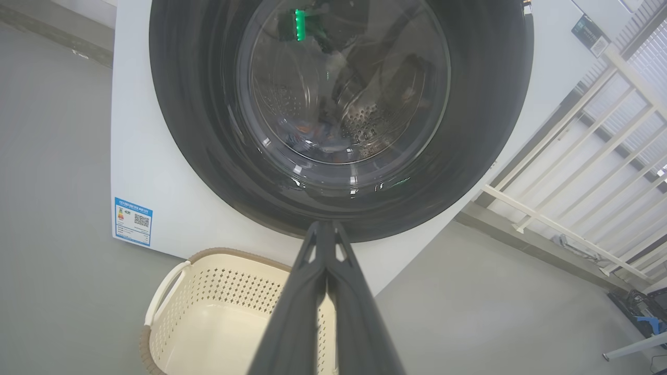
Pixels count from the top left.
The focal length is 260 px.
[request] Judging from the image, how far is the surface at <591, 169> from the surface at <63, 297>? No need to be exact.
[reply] Roughly 185 centimetres in a straight line.
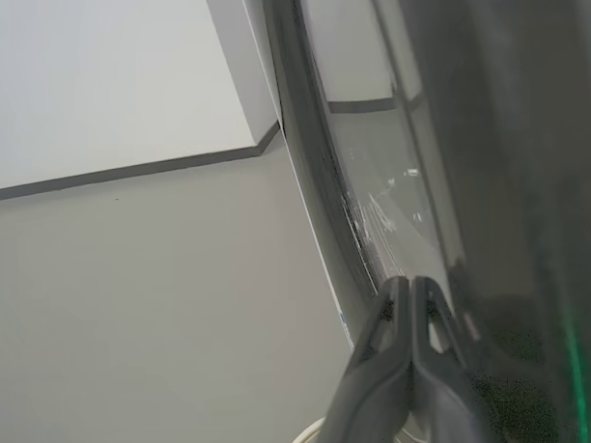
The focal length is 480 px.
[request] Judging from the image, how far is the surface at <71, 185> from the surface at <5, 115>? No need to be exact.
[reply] Roughly 31 centimetres in a straight line.
